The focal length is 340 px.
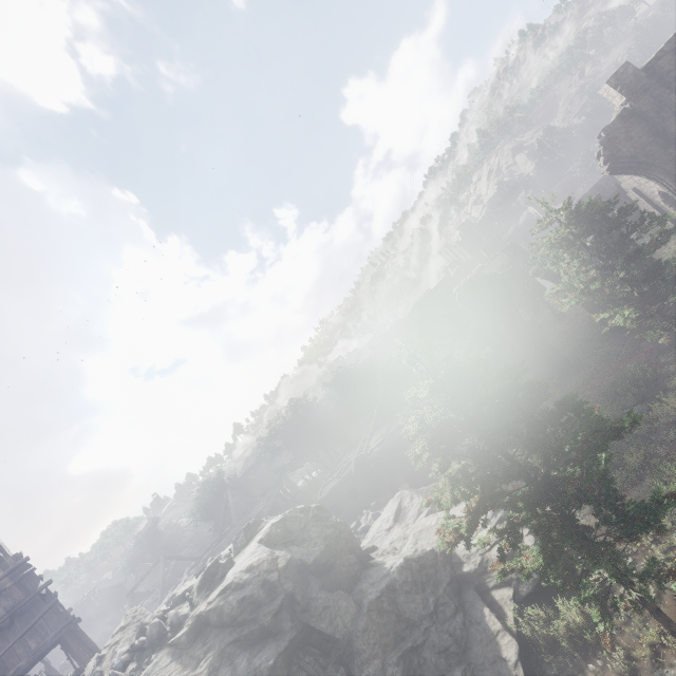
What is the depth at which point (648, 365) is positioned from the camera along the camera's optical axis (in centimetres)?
1559

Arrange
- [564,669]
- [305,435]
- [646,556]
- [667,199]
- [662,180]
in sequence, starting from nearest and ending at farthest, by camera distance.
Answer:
[564,669]
[646,556]
[662,180]
[667,199]
[305,435]

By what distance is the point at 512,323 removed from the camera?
22.0 meters

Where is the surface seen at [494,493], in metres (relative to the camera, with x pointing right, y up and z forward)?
(3.50, -3.48, 7.55)

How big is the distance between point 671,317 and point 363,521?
19.7m

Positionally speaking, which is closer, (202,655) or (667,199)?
(202,655)

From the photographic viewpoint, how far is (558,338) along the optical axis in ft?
90.2

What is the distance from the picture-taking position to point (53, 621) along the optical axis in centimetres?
1459

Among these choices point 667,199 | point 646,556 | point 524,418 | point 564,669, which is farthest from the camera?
point 667,199

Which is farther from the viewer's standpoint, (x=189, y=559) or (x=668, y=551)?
(x=189, y=559)

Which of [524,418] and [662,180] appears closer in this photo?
[524,418]

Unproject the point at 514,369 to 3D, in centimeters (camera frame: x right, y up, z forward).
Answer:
(404, -71, 771)

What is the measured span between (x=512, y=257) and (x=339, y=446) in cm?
4003

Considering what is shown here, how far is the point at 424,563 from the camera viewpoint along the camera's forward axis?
11477 millimetres

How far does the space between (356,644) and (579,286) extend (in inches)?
578

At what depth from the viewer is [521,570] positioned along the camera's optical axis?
7.00m

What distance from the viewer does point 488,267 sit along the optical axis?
53469mm

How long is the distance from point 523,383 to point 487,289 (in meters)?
15.8

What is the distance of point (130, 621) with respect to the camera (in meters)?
13.7

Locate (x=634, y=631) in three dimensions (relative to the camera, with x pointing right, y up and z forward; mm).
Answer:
(6711, -6639, 7656)

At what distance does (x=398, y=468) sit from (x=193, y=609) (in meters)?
15.6

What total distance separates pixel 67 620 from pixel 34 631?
1.09 meters

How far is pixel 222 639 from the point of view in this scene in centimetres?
938
